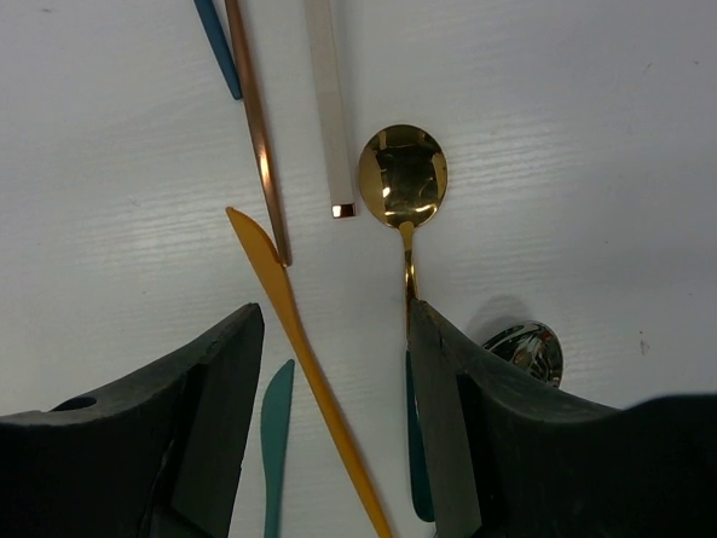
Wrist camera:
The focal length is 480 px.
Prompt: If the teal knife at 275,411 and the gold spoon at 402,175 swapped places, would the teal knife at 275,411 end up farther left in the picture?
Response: no

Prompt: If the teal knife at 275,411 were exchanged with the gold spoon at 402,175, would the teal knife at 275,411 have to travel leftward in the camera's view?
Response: no

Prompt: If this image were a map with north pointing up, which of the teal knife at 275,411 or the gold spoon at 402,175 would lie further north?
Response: the gold spoon

